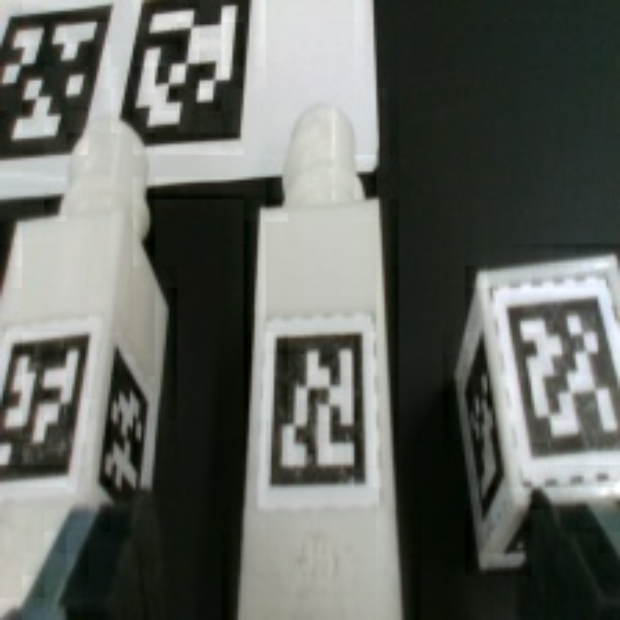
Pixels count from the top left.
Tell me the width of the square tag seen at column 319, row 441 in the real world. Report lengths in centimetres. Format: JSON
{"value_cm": 2.4}

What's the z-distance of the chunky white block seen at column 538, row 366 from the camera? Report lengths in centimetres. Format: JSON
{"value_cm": 9.2}

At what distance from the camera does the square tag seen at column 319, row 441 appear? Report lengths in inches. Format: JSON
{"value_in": 3.6}

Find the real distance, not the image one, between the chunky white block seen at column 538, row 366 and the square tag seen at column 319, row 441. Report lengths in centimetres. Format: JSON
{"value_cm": 4.7}

